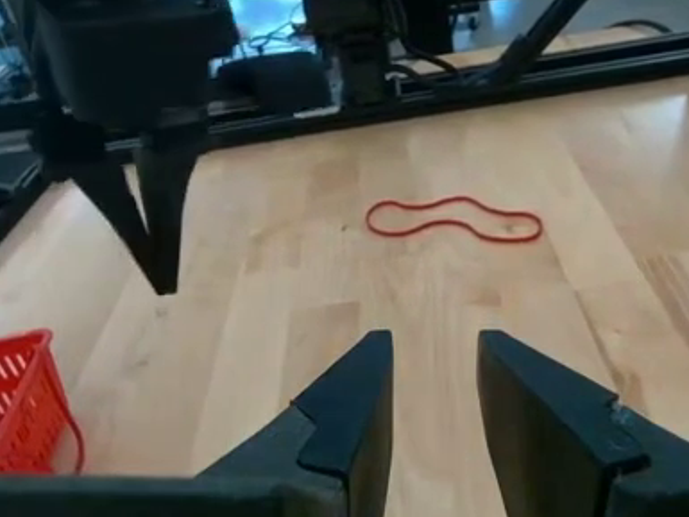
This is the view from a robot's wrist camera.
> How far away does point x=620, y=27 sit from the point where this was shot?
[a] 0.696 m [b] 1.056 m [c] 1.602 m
[a]
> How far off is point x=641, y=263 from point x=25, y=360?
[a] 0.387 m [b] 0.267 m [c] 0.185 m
[a]
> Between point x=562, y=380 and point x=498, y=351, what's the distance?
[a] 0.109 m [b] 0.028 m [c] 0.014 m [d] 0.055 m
[c]
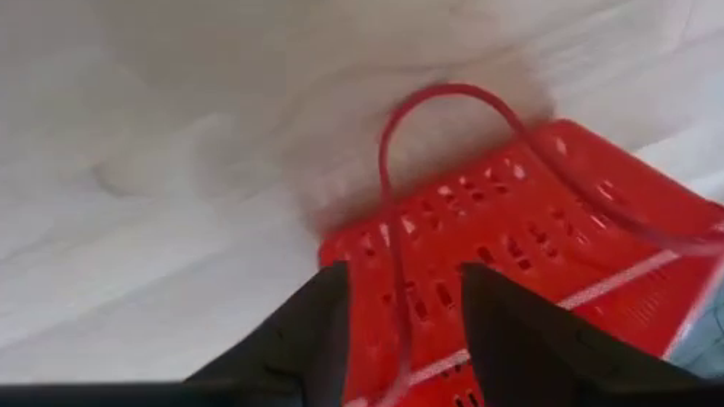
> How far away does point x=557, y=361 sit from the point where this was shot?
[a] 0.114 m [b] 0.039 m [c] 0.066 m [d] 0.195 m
[c]
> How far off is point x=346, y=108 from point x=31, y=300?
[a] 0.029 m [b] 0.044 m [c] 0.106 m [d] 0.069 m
[c]
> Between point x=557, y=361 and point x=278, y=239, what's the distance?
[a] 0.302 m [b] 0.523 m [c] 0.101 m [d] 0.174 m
[c]
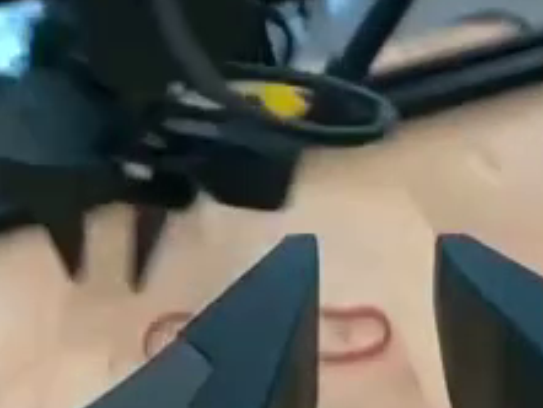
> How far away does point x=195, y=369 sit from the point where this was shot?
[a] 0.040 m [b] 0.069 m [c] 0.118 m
[b]
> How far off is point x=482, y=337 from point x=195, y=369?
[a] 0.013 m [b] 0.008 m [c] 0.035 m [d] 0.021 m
[c]
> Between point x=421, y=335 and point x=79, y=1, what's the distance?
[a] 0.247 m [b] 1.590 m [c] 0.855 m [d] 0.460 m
[a]
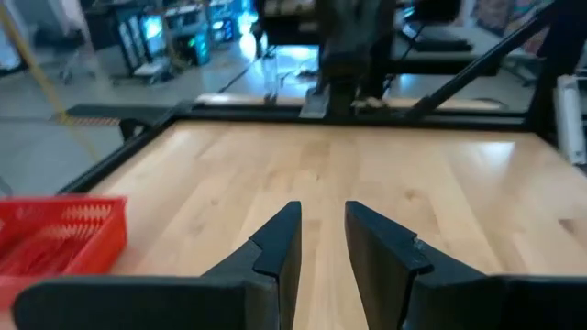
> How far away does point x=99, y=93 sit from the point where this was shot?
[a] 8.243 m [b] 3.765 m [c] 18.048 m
[b]
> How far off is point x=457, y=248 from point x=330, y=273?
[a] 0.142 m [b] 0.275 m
[a]
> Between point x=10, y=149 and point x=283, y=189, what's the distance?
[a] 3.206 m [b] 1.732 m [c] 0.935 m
[a]
